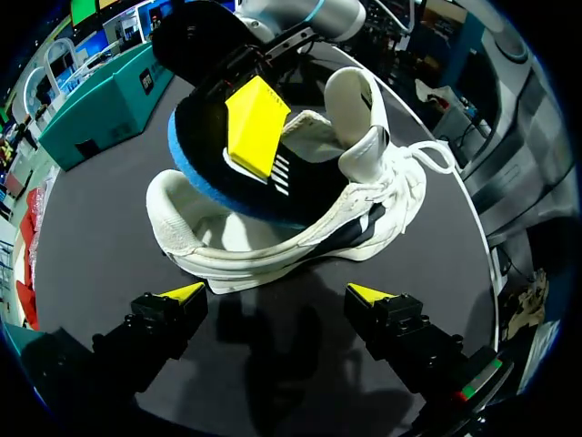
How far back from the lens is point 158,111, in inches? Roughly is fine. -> approximately 12 inches
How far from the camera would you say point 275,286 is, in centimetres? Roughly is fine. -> approximately 18 centimetres
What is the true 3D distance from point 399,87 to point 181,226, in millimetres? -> approximately 3297 millimetres
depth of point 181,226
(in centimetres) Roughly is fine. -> approximately 9 centimetres
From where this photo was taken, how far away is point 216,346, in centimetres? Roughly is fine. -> approximately 15 centimetres
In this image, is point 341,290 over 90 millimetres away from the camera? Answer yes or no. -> yes
